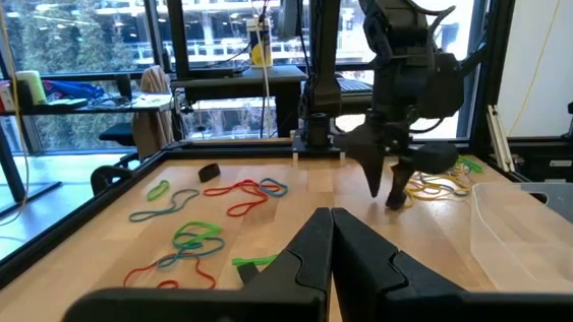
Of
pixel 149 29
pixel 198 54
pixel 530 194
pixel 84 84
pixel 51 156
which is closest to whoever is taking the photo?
pixel 530 194

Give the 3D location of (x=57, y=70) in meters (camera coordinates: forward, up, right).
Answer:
(2.830, 0.764, -1.934)

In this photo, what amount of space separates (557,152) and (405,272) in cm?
86.0

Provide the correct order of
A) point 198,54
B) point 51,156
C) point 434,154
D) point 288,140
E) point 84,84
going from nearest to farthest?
1. point 434,154
2. point 288,140
3. point 84,84
4. point 198,54
5. point 51,156

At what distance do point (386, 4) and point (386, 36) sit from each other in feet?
0.156

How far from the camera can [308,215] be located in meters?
0.494

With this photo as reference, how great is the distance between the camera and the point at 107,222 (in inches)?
19.64

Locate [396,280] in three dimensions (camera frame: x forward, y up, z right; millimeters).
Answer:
(60, -22, 21)

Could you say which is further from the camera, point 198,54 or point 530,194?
point 198,54

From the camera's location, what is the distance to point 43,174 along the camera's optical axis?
2829 millimetres

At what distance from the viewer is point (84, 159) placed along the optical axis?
313.3cm

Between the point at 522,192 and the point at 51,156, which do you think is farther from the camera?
the point at 51,156

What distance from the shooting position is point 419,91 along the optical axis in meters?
0.388

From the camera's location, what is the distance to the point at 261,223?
0.477 metres

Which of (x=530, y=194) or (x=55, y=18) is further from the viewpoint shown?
(x=55, y=18)

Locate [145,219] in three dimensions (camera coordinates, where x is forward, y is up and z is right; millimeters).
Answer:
(505, -90, -215)

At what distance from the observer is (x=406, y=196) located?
1.653 ft

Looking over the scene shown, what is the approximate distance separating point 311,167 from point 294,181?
8.5 centimetres

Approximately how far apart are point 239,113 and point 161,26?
88.1 cm

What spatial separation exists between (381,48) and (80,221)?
1.630ft

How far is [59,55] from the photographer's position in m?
2.800

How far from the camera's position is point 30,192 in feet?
7.935

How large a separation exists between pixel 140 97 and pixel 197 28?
1002 mm
